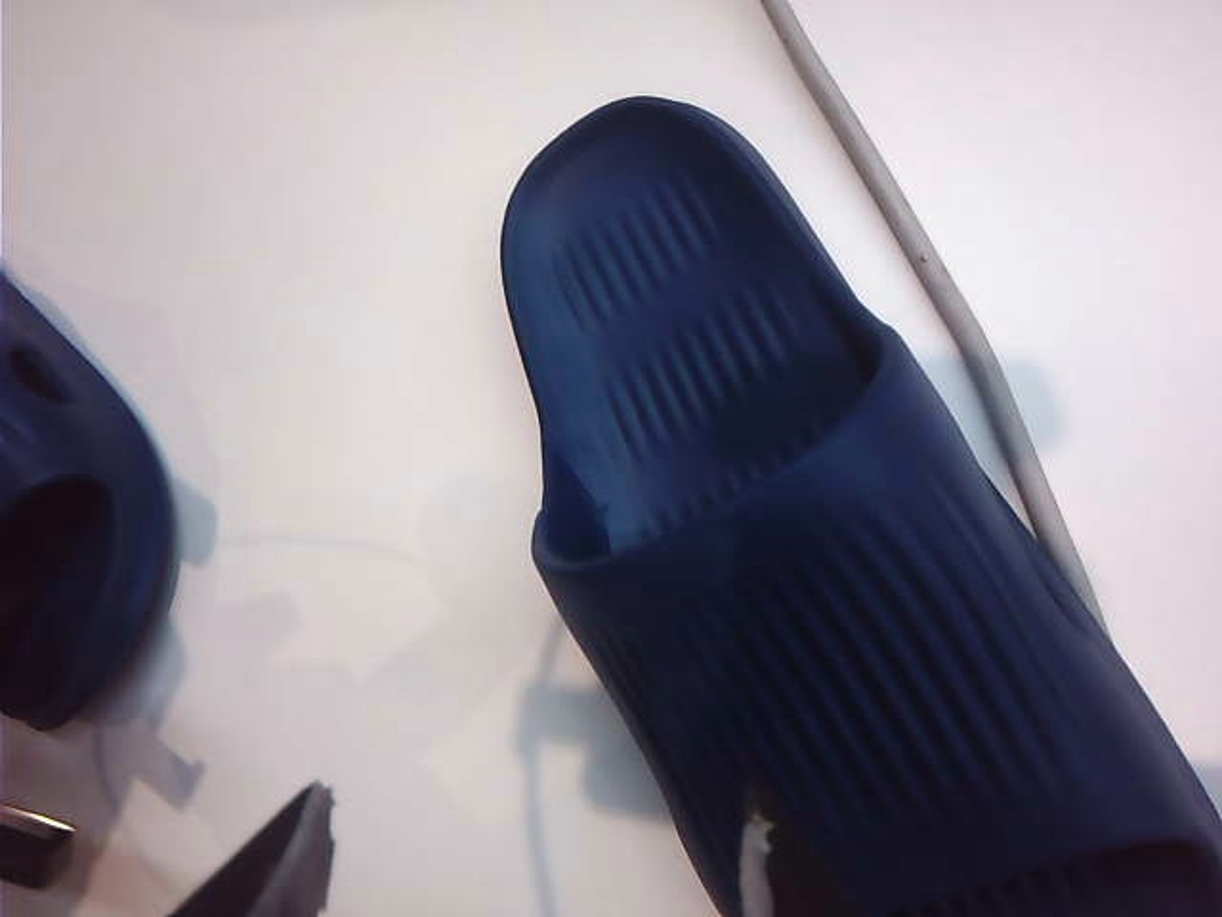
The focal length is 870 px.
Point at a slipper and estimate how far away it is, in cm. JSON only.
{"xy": [842, 654], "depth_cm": 16.9}
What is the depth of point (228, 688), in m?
0.326
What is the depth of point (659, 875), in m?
0.247
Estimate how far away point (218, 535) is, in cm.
34.2
